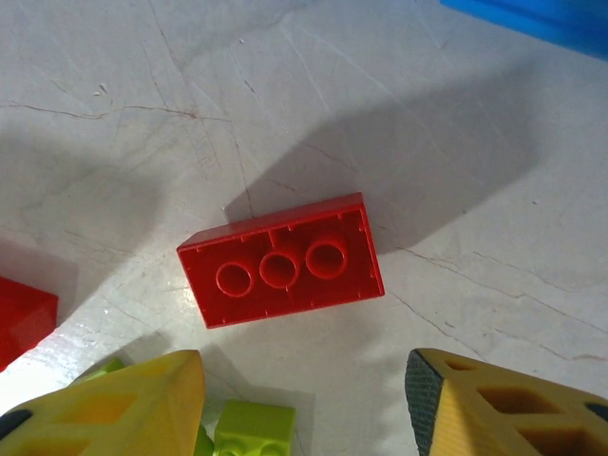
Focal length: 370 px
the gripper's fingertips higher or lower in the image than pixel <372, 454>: higher
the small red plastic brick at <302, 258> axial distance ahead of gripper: 4.0 cm
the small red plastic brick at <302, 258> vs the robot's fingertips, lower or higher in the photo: higher
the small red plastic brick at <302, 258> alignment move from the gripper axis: 0.1 cm to the left / 0.8 cm up
